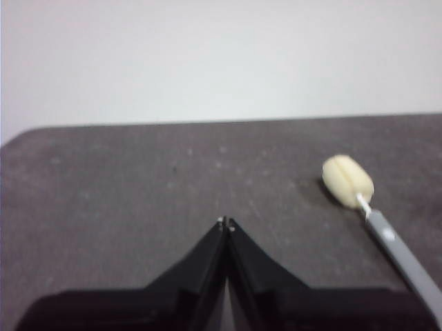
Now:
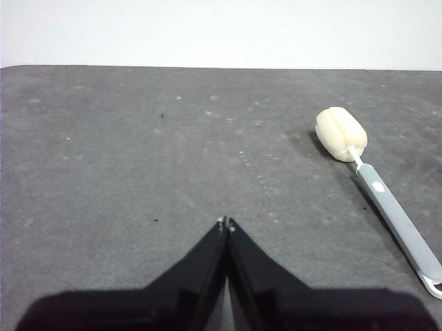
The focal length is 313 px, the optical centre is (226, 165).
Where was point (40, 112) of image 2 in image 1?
[61, 171]
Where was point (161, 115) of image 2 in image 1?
[174, 169]
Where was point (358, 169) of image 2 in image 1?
[368, 216]
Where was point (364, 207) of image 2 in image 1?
[376, 256]
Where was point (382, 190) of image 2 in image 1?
[393, 237]
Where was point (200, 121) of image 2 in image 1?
[211, 173]
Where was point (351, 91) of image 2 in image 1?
[356, 137]
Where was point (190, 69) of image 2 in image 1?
[200, 123]
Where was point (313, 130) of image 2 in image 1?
[320, 178]
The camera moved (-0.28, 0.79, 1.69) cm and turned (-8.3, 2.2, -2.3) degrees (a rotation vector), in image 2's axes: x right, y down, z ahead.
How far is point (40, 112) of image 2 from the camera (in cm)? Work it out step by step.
Match in image 1: (61, 171)
Lens distortion: small
Without the rotation = (61, 171) rotated by (8.3, -2.2, 2.3) degrees = (44, 118)
Shift in y = 118 − 112 = 6 px, too small to triangulate
Estimated depth ≈ 47.9 cm
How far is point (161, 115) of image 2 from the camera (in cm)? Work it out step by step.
Match in image 1: (174, 169)
Lens distortion: small
Without the rotation = (174, 169) rotated by (8.3, -2.2, 2.3) degrees = (162, 121)
Shift in y = 121 − 115 = 6 px, too small to triangulate
Estimated depth ≈ 49.5 cm
